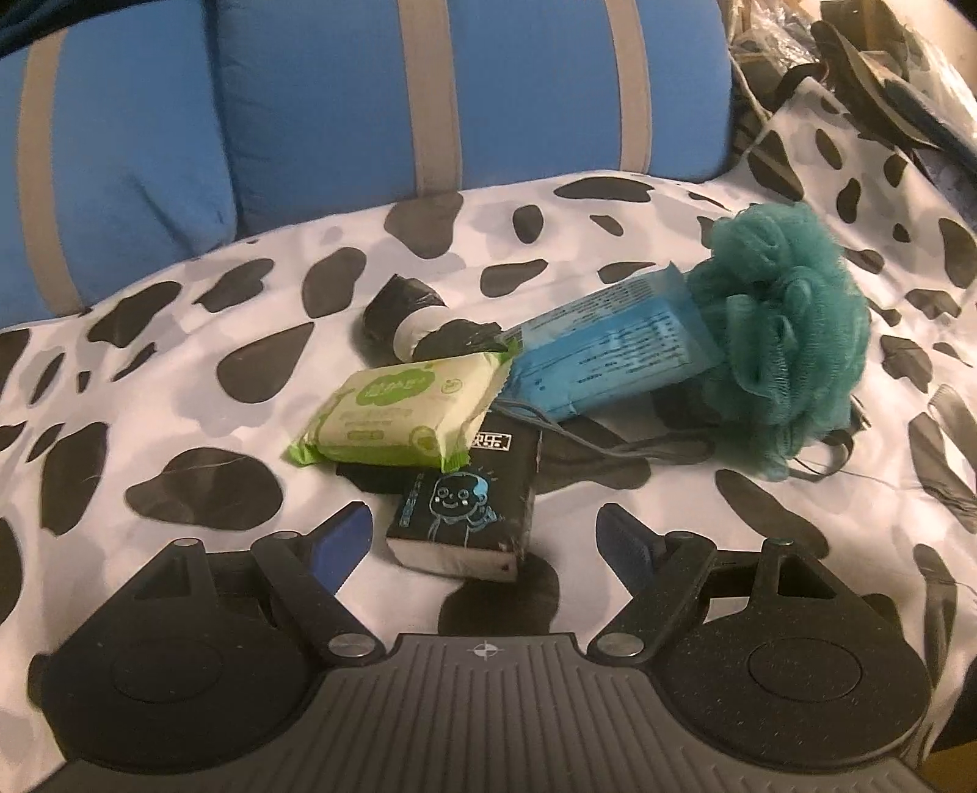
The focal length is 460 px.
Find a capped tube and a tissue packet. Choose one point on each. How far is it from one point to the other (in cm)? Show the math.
Capped tube: pixel (610, 351), depth ≈ 21.1 cm
Tissue packet: pixel (468, 519), depth ≈ 16.0 cm
Gap across the image ≈ 9.5 cm
Depth gap = 21.1 − 16.0 = 5.1 cm
Straight-line distance = √(gap across the image² + depth gap²) = √(9.5² + 5.1²) = 10.8 cm
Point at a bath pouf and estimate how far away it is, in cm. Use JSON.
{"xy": [788, 330], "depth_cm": 15.0}
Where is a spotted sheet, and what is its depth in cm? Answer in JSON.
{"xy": [184, 366], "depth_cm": 22.6}
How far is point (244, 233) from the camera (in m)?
0.362
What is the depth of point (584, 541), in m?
0.177
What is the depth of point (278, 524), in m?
0.181
